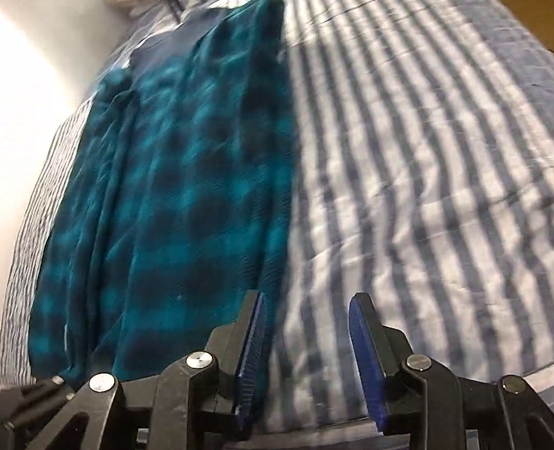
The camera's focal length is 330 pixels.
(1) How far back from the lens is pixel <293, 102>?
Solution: 12 inches from the camera.
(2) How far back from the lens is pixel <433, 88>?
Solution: 9 inches from the camera.
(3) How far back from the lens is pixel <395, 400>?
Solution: 3 inches from the camera.
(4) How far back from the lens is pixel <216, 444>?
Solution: 7 inches from the camera.
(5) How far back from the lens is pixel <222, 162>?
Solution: 11 inches from the camera.
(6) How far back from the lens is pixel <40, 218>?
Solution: 22 inches from the camera.
